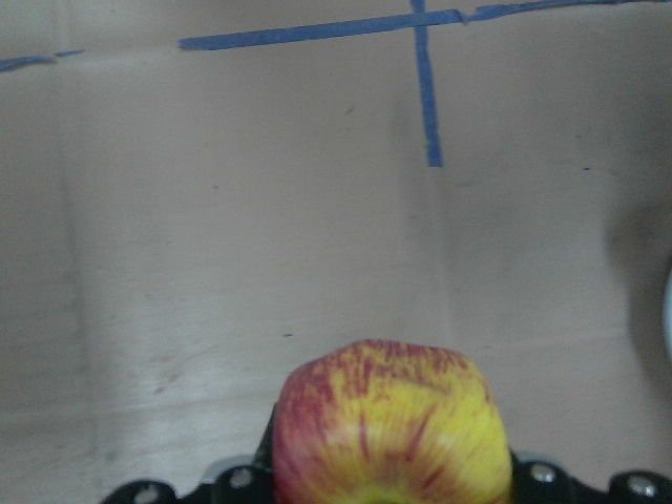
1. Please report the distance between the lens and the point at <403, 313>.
Somewhere near 33.0cm.
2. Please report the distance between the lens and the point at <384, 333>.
Somewhere near 32.9cm.
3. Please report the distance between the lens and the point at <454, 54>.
Somewhere near 33.2cm.
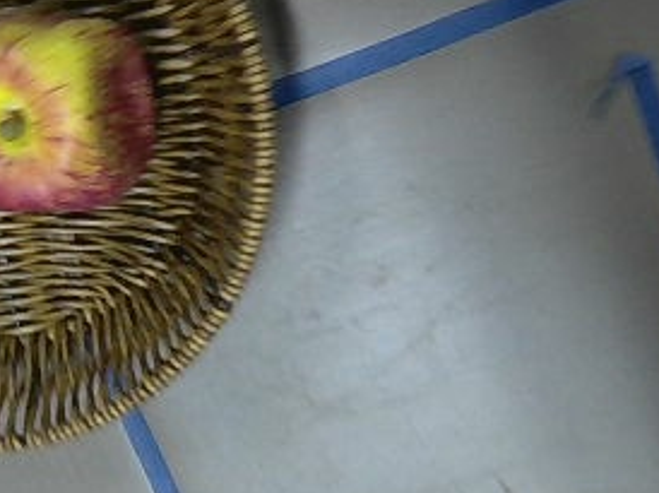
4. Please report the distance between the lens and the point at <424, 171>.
Somewhere near 43.2cm.
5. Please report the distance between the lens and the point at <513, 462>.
Somewhere near 46.1cm.
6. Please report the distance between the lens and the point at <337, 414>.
Somewhere near 46.5cm.
